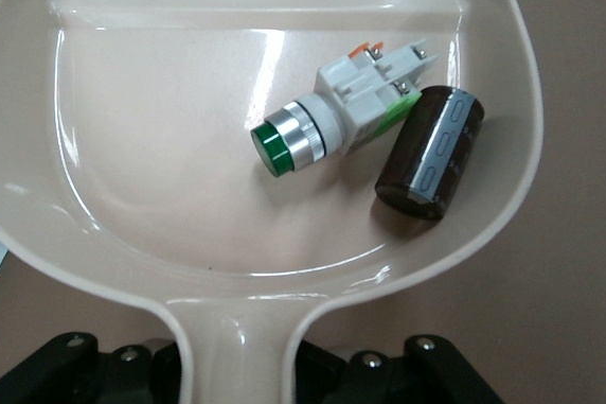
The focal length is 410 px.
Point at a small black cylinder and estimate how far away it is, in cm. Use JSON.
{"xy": [425, 165], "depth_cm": 16.6}
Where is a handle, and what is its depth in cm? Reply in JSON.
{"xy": [238, 345], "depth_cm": 12.0}
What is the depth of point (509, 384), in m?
0.336
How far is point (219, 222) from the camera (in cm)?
18.7
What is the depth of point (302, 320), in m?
0.124
